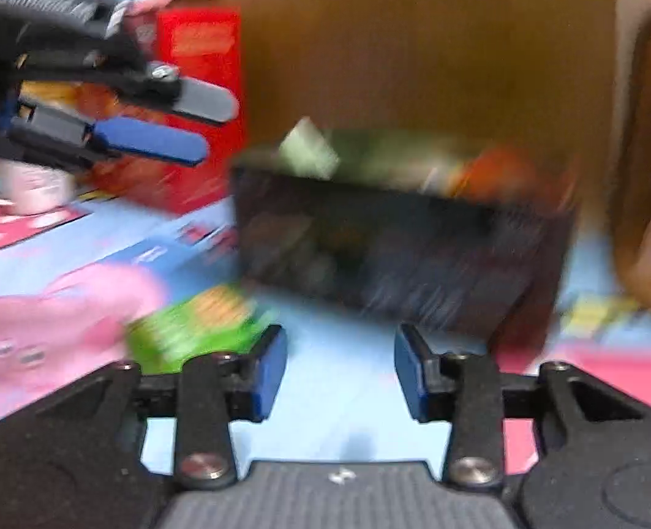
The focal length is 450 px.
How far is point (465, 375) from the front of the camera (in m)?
0.088

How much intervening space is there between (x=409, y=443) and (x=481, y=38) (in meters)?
0.309

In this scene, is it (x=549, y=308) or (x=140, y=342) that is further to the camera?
(x=140, y=342)

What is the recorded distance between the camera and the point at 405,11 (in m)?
0.340

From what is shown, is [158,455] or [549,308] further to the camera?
[549,308]

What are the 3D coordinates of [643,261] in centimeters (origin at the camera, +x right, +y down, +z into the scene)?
(23.2, 0.3, 27.5)

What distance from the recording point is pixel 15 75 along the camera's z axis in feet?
0.408

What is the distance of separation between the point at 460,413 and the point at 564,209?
0.140 metres

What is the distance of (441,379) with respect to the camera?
0.098 meters

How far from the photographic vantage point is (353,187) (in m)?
0.215

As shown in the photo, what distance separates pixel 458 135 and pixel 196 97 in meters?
0.281

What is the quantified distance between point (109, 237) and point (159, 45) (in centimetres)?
17.5

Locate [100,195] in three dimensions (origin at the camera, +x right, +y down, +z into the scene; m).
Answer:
(-0.261, -0.076, 0.480)

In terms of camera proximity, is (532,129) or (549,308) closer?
(549,308)

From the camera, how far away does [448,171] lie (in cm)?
30.9

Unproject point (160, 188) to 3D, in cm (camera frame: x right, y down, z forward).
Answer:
(-15.5, -6.9, 40.4)

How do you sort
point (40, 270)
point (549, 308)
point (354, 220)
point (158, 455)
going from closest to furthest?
1. point (158, 455)
2. point (549, 308)
3. point (354, 220)
4. point (40, 270)

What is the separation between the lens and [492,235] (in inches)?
7.43

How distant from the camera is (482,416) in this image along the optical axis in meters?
0.072

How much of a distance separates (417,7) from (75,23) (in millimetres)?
310

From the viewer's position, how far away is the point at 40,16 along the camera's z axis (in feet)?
0.334

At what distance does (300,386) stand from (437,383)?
0.124 meters

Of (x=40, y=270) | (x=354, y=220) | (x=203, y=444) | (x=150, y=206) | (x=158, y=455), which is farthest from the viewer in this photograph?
(x=150, y=206)
